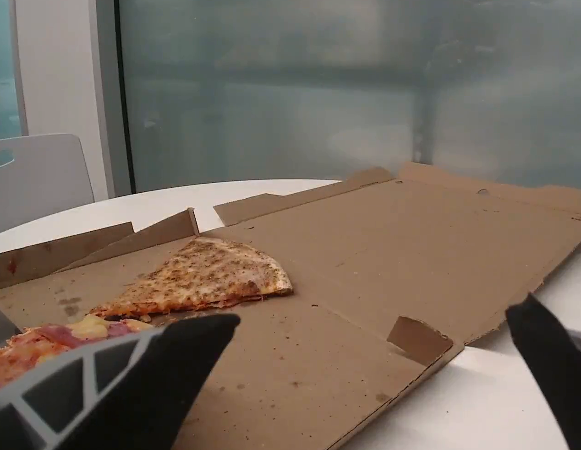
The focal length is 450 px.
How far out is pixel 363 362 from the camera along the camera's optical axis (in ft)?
1.21

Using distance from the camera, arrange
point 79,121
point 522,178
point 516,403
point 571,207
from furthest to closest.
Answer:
1. point 79,121
2. point 522,178
3. point 571,207
4. point 516,403

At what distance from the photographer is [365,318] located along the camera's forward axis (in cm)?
42.9

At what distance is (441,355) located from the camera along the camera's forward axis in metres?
0.34

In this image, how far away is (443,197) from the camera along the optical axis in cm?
75.9

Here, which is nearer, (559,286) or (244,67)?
(559,286)

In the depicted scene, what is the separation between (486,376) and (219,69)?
1.01m

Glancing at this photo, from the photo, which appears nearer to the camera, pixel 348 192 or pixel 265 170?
pixel 348 192

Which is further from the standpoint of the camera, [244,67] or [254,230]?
[244,67]

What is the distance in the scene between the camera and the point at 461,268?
0.51 meters

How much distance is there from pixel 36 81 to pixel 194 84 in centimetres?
69.1

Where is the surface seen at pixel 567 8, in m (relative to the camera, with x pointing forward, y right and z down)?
(0.657, 0.467, -0.376)

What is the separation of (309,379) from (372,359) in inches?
2.25

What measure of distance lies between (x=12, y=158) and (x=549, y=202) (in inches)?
47.86

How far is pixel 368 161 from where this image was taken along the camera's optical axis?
0.98 metres

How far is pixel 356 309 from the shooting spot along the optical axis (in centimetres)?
44.6

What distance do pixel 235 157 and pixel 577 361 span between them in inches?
45.89

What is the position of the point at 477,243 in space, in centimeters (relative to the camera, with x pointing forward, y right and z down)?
(56.7, 24.7, 2.6)

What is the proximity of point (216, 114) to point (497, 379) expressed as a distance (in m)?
1.02

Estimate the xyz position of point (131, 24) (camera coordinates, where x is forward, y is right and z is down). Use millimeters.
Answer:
(1263, -464, -568)

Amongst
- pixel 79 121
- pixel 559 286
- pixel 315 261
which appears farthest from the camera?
pixel 79 121

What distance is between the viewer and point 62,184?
3.920 feet

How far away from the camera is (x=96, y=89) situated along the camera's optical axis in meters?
1.32
